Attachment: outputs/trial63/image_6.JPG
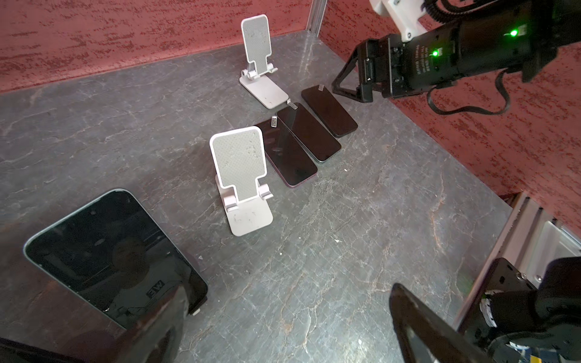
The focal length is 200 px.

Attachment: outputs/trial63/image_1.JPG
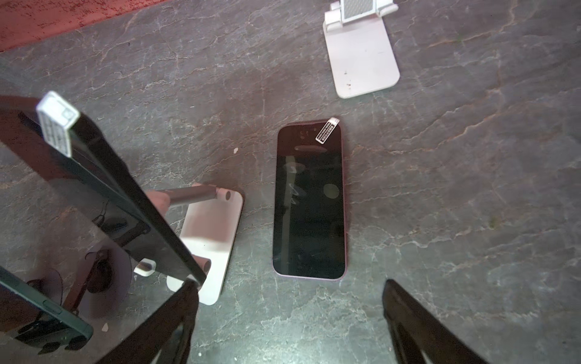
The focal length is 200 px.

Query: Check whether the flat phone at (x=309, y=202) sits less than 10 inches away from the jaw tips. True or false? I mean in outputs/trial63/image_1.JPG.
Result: True
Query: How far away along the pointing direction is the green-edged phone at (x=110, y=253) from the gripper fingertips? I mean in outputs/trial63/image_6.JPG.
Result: 2.5 inches or so.
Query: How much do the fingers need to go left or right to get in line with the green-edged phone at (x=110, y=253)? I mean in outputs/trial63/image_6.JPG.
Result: I'd say 5.9 inches left.
